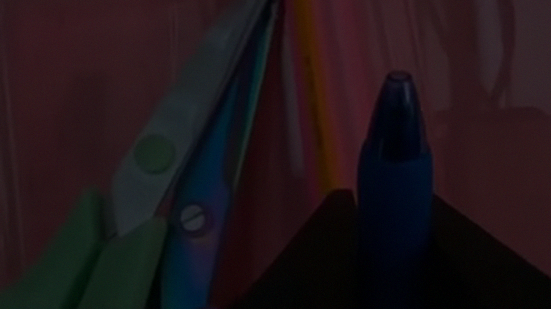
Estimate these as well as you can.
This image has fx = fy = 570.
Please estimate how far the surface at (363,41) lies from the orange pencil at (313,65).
In the real scene, the surface at (363,41) and the orange pencil at (313,65) are separated by 0.018 metres, point to point.
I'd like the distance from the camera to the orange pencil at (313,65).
The photo places the orange pencil at (313,65) at a depth of 0.172 metres.
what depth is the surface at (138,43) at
The distance between the camera and the surface at (138,43) comes out to 0.188 metres.
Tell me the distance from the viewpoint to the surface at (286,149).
In this image, the depth of the surface at (286,149) is roughly 0.177 metres.
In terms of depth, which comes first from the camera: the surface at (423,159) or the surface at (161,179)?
Between the surface at (423,159) and the surface at (161,179), the one more in the foreground is the surface at (423,159).
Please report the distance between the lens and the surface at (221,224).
Relative to the camera, the surface at (221,224) sits at a depth of 0.153 metres.
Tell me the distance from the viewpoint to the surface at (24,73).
The surface at (24,73) sits 0.196 metres from the camera.
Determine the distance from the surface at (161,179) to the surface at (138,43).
The direct distance between the surface at (161,179) and the surface at (138,43) works out to 0.058 metres.
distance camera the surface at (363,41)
The distance between the lens and the surface at (363,41) is 0.174 metres.
